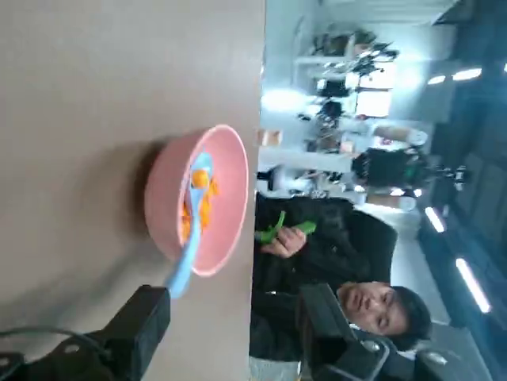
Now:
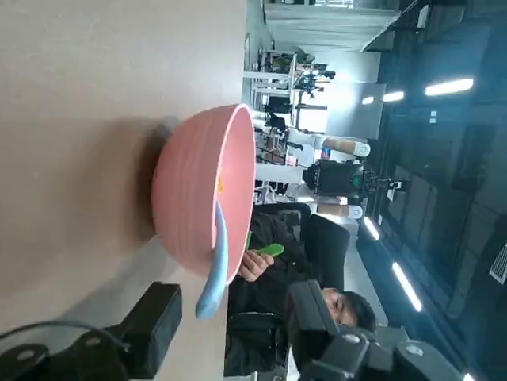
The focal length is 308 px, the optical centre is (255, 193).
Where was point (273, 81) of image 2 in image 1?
[330, 64]
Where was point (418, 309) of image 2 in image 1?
[485, 310]
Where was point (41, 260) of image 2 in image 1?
[49, 251]
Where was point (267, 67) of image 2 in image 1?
[324, 50]
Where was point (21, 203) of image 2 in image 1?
[32, 216]
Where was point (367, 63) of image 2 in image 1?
[439, 38]
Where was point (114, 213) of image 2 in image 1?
[110, 217]
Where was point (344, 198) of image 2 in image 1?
[396, 189]
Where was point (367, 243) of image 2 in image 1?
[430, 235]
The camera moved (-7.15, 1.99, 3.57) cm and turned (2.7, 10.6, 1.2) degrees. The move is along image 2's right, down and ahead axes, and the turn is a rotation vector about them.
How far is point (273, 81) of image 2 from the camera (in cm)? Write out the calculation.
In image 1: (330, 64)
Lens distortion: small
Without the rotation = (330, 64) rotated by (-2.7, -10.6, -1.2) degrees = (268, 83)
Disparity in x = 268 - 273 = -5 px, too small to triangulate
Estimated depth: about 596.3 cm
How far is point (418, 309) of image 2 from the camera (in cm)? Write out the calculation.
In image 1: (485, 310)
Lens distortion: small
Without the rotation = (485, 310) rotated by (-2.7, -10.6, -1.2) degrees = (411, 309)
Disparity in x = 411 - 418 = -7 px, too small to triangulate
Estimated depth: about 434.5 cm
